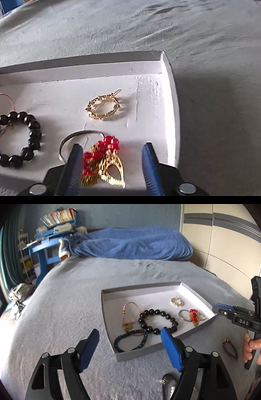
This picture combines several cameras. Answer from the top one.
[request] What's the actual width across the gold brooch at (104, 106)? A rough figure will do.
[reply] 0.04 meters wide.
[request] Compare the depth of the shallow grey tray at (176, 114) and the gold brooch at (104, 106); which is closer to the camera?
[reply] The shallow grey tray, by the look of it.
